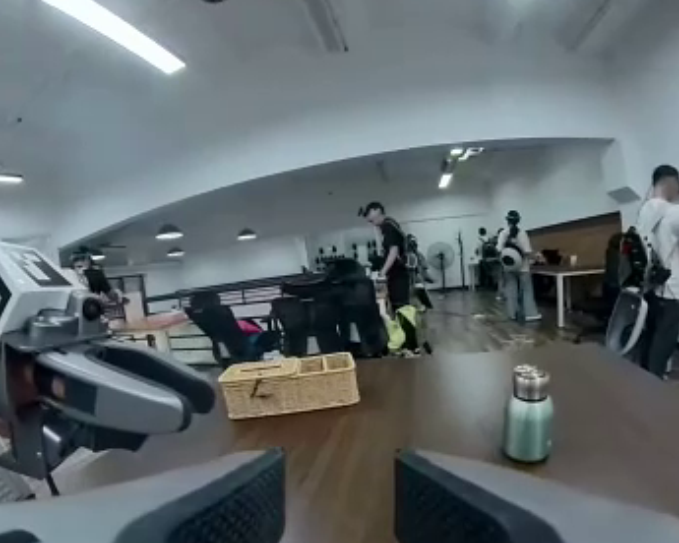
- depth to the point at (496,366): 0.75 m.
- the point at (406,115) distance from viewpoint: 3.01 m.
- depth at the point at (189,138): 3.55 m.
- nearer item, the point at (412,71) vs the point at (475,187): The point at (412,71).
